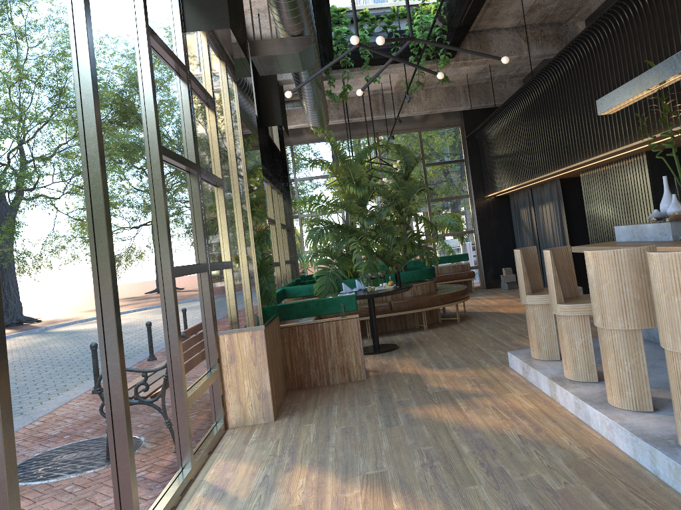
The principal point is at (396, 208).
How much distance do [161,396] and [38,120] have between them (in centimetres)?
182

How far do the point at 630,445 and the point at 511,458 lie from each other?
66 cm

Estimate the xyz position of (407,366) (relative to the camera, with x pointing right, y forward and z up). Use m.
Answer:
(0.11, 6.19, -1.67)

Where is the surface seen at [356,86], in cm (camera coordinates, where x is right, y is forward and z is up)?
(-80, 1169, 240)

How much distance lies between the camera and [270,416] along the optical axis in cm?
478

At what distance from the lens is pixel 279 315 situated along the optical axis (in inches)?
230

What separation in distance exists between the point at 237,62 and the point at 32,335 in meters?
3.44

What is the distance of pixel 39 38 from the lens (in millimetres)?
2523

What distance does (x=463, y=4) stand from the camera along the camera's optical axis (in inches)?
280

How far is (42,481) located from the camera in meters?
2.14

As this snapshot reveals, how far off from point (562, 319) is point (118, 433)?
3.01m

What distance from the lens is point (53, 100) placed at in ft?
8.47

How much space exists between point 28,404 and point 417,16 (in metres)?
7.82

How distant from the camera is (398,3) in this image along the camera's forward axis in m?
9.36

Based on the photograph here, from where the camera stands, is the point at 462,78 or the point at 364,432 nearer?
the point at 364,432

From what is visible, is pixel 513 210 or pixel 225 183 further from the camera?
pixel 513 210

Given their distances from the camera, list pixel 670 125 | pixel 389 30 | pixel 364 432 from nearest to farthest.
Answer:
pixel 364 432 < pixel 670 125 < pixel 389 30

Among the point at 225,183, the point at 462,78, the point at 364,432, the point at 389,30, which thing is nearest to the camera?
the point at 364,432

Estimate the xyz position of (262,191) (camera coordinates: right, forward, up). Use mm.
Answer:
(-1309, 5746, 158)

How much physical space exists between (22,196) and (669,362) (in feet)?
9.73

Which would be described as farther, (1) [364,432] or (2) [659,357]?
(2) [659,357]

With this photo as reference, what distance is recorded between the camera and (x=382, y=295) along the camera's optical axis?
6.94 meters

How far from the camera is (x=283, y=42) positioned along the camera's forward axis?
5944mm
